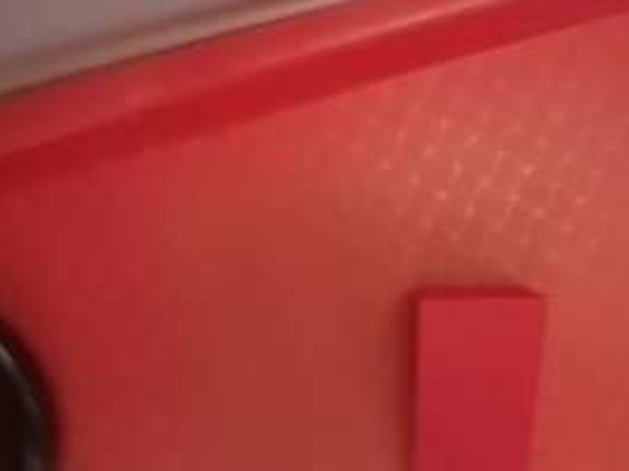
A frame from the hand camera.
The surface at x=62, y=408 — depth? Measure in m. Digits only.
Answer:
0.199
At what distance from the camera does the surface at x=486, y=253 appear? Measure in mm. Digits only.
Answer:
192
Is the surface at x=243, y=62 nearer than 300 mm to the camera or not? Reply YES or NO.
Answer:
YES
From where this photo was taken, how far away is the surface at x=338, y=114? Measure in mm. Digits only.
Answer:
191
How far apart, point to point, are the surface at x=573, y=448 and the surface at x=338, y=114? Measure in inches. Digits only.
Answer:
4.1
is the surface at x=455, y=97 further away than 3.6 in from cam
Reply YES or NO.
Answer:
YES
